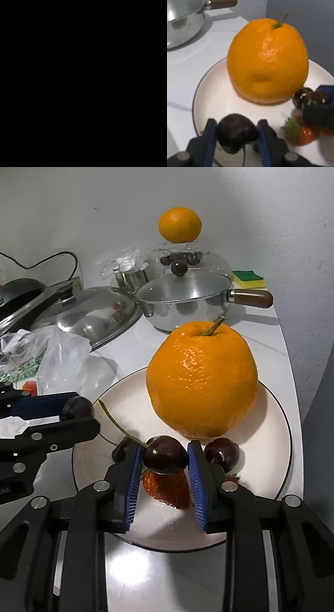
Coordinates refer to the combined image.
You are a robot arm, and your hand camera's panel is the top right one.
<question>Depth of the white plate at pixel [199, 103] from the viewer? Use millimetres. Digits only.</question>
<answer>176</answer>
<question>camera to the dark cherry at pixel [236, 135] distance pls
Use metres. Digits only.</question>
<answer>0.105</answer>
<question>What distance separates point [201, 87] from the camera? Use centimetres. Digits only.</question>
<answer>18.6</answer>
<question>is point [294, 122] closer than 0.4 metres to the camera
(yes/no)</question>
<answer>Yes.</answer>
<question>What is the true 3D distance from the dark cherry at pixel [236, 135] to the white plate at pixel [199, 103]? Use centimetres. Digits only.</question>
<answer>8.5</answer>
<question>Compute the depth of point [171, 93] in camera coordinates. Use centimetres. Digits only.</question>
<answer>21.8</answer>
